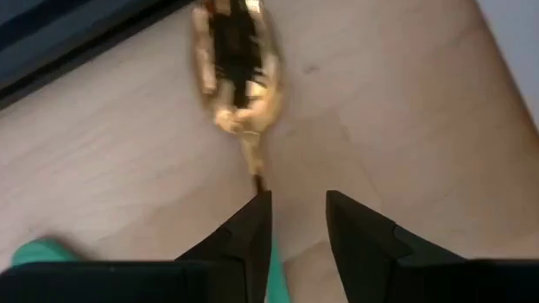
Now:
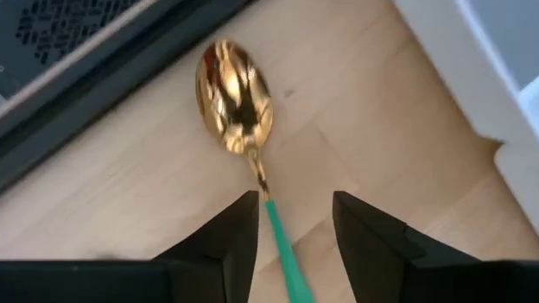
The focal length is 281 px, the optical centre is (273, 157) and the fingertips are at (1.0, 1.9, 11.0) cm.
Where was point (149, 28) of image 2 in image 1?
out of view
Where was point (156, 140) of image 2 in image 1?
[137, 103]
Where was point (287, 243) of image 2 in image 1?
[277, 258]
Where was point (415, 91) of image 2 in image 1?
[473, 91]
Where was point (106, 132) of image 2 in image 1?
[79, 84]
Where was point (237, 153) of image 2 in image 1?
[231, 133]
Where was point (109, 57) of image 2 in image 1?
out of view
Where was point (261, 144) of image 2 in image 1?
[263, 128]
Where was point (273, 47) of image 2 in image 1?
[299, 11]
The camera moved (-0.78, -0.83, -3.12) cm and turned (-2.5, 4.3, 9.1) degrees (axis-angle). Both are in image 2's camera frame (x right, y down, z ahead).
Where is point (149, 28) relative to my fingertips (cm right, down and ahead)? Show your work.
Match in image 1: out of view, so can't triangulate
Depth ~ 11.2 cm
Right of the camera = (x - centre x) * depth / focal length = (149 - 273) * 11.2 / 281 = -4.9 cm
Down from the camera = (y - centre y) * depth / focal length = (28 - 157) * 11.2 / 281 = -5.1 cm
From the fingertips = (right, down, depth) - fingertips = (-4.9, -5.1, 11.2) - (1.0, 1.9, 11.0) = (-5.9, -7.0, 0.2) cm
Between the fingers? no
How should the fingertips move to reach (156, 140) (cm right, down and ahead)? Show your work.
Match in image 1: (137, 103)
Lens distortion: small
With the camera's turn undone = (137, 103) rotated by (2.5, -4.3, -9.1) degrees = (100, 113)
Shift in x = 100 - 156 = -56 px
Pixels from centre = 100 - 273 = -173 px
Depth = (focal length * move right - pixels from centre * move ahead) / shift = (281 * (-0.78) - (-173) * (-3.12)) / (-56) = (-219.18 - 539.76) / (-56) = -758.94 / (-56) = 13.6 cm
Right of the camera = (x - centre x) * depth / focal length = (156 - 273) * 13.6 / 281 = -5.7 cm
Down from the camera = (y - centre y) * depth / focal length = (140 - 157) * 13.6 / 281 = -0.8 cm
From the fingertips = (right, down, depth) - fingertips = (-5.7, -0.8, 13.6) - (1.0, 1.9, 11.0) = (-6.7, -2.7, 2.6) cm
Between the fingers? no
